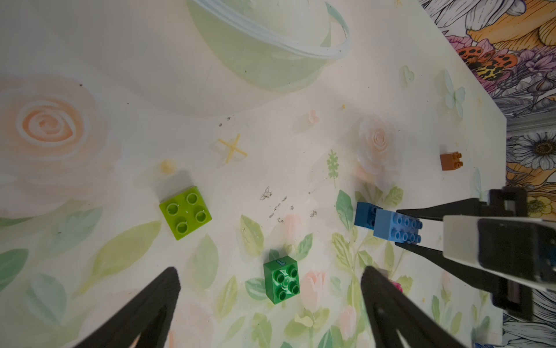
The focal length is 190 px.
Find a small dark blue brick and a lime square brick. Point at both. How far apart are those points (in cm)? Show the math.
Small dark blue brick: pixel (364, 215), depth ≈ 27.1 cm
Lime square brick: pixel (184, 212), depth ≈ 16.3 cm
Gap in the image plane ≈ 20.3 cm
Depth gap = 27.1 - 16.3 = 10.8 cm
Total distance = sqrt(gap in the image plane^2 + depth gap^2) = sqrt(20.3^2 + 10.8^2) = 23.0 cm
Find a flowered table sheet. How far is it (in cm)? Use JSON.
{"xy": [120, 144], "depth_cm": 16.2}
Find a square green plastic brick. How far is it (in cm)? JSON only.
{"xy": [281, 282], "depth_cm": 19.6}
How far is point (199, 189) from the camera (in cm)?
18.8
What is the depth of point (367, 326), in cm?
27.8
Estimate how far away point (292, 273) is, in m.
0.207
